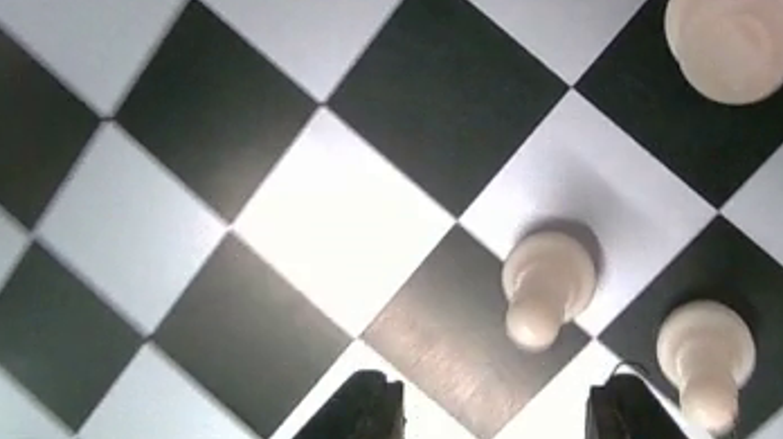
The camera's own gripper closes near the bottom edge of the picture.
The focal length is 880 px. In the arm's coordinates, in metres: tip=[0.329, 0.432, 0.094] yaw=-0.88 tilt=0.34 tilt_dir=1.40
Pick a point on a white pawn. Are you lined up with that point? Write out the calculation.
White pawn: pixel (703, 341)
Spot straight below the gripper: (576, 253)
Offset right in the image ≈ 0.022 m
Offset up in the image ≈ -0.011 m
Image right, in the arm's axes = (cos(yaw), sin(yaw)) = (cos(-0.88), sin(-0.88)) = (0.637, -0.771)
Image up, in the arm's axes = (-sin(yaw), cos(yaw)) = (0.771, 0.637)
Move = offset right × image right + offset up × image up = 0.022 × (0.637, -0.771) + (-0.011) × (0.771, 0.637) = (0.006, -0.024) m
Goal = tip + move = (0.329, 0.432) + (0.006, -0.024) = (0.335, 0.408) m
Distance to move = √(0.006² + (-0.024)²) = 0.025 m
Lined up (within 0.02 m)? 0.025 ≥ 0.02, so no
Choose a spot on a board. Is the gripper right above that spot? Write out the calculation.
Board: pixel (217, 131)
Spot straight below the gripper: (576, 253)
Offset right in the image ≈ -0.067 m
Offset up in the image ≈ 0.016 m
Image right, in the arm's axes = (cos(yaw), sin(yaw)) = (cos(-0.88), sin(-0.88)) = (0.637, -0.771)
Image up, in the arm's axes = (-sin(yaw), cos(yaw)) = (0.771, 0.637)
Move = offset right × image right + offset up × image up = -0.067 × (0.637, -0.771) + 0.016 × (0.771, 0.637) = (-0.030, 0.062) m
Goal = tip + move = (0.329, 0.432) + (-0.030, 0.062) = (0.299, 0.494) m
Distance to move = √((-0.030)² + 0.062²) = 0.069 m
Lined up (within 0.02 m)? 0.069 ≥ 0.02, so no
